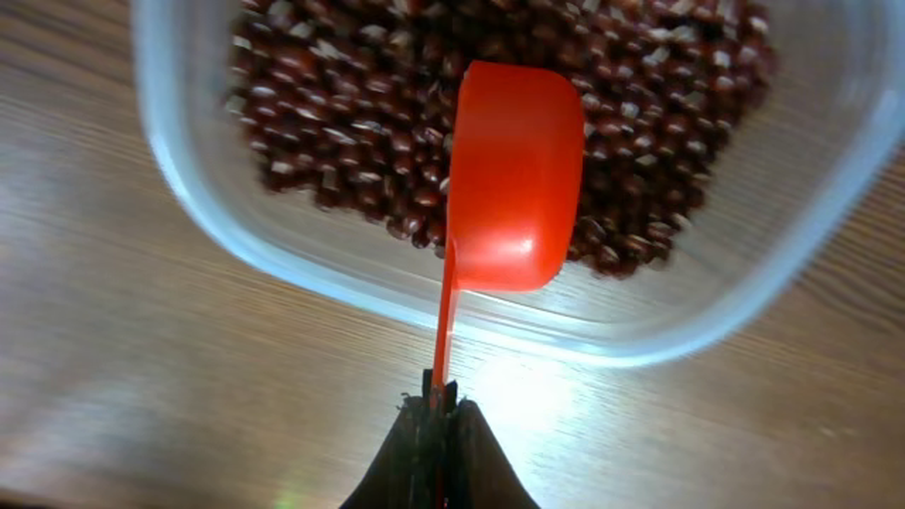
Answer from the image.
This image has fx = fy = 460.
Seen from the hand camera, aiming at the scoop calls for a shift up.
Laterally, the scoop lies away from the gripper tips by 1.6 centimeters to the right.
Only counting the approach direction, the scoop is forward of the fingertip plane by 3.3 centimeters.
